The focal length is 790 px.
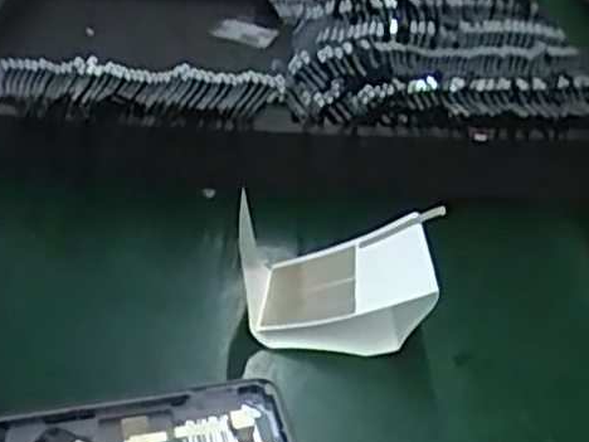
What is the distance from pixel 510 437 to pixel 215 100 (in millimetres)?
248

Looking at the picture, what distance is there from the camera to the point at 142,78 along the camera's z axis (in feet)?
1.535

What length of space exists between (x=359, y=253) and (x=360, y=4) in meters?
0.265

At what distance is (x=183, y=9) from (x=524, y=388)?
0.447 meters

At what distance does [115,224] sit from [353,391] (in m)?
0.168

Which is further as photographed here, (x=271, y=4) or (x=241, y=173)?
(x=271, y=4)

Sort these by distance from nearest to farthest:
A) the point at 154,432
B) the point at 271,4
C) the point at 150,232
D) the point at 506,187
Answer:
the point at 154,432 < the point at 150,232 < the point at 506,187 < the point at 271,4

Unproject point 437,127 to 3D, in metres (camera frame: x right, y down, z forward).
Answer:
(0.080, -0.052, 0.455)

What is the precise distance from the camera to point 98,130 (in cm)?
43.1

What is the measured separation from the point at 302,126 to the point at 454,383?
0.174 metres

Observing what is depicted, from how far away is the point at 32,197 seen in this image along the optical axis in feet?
1.448

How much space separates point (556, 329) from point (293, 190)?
15.9 centimetres

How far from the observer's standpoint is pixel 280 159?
1.510ft

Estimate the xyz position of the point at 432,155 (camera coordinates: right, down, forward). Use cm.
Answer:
(7.8, -3.7, 45.8)

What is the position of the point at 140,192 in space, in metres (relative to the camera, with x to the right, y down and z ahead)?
(-0.088, -0.017, 0.447)

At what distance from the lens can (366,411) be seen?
0.342 m

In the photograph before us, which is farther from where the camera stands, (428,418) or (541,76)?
(541,76)

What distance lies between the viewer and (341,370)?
0.361m

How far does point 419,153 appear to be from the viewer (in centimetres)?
45.5

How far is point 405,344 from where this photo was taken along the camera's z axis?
0.360m

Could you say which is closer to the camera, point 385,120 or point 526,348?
point 526,348

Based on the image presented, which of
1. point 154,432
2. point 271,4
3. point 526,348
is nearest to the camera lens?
point 154,432

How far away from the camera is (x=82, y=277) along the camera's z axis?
0.409 metres
